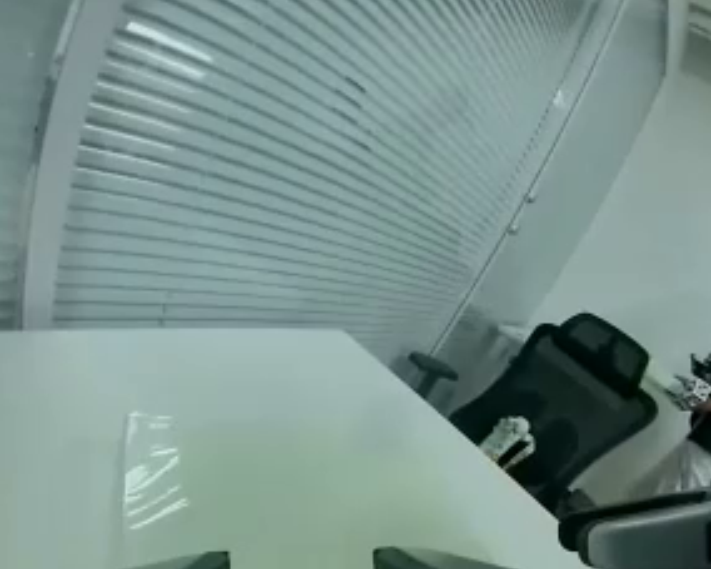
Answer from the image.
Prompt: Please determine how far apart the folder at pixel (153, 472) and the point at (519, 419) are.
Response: 44.9 inches

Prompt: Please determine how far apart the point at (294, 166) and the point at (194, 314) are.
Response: 9.7 inches

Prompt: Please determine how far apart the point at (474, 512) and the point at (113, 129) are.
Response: 21.4 inches

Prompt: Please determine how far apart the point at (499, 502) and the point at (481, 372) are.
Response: 50.9 inches

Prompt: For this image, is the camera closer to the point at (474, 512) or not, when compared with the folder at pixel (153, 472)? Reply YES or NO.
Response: NO

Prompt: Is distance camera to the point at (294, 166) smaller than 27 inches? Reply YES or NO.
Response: YES

